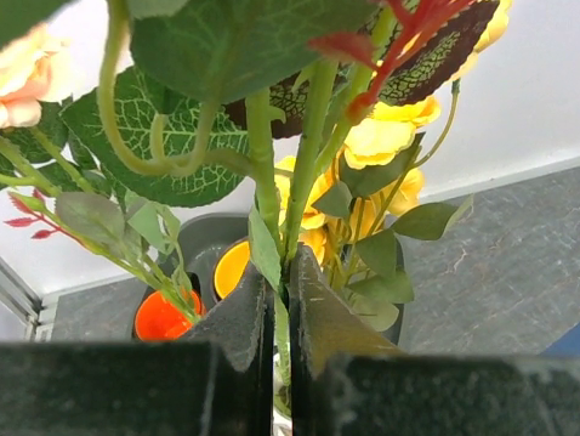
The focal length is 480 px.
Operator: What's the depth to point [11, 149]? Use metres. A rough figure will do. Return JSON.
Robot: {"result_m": 0.21}
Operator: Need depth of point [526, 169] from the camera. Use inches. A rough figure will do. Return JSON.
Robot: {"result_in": 30}
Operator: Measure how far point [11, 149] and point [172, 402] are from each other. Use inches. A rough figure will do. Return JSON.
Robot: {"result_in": 8}
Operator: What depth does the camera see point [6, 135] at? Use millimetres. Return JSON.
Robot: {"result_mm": 203}
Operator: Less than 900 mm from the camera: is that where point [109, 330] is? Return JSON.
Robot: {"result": true}
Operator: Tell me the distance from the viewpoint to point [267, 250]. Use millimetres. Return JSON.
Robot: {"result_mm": 124}
